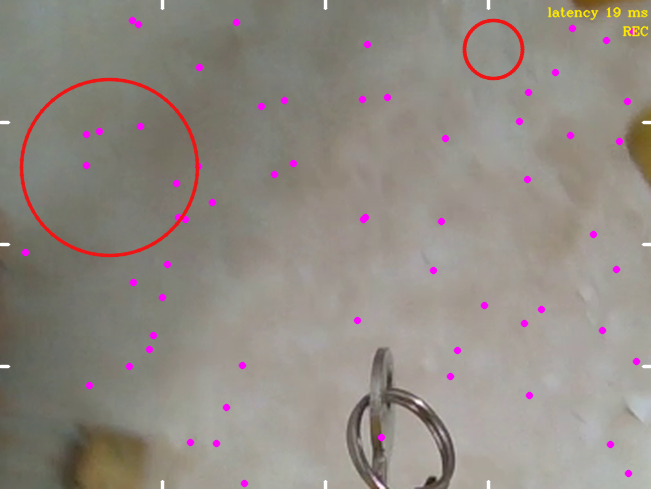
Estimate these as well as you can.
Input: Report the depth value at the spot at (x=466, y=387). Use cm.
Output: Looks like 30.7 centimetres.
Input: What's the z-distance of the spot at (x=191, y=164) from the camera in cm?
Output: It's about 35.1 centimetres away.
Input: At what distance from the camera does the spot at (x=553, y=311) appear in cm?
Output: Roughly 31.9 centimetres.
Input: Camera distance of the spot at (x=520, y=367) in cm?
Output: Looks like 30.9 centimetres.
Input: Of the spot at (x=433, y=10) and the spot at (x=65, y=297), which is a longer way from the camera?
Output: That's the spot at (x=433, y=10).
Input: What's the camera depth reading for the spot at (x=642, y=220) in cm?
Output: I'd estimate 33.7 centimetres.
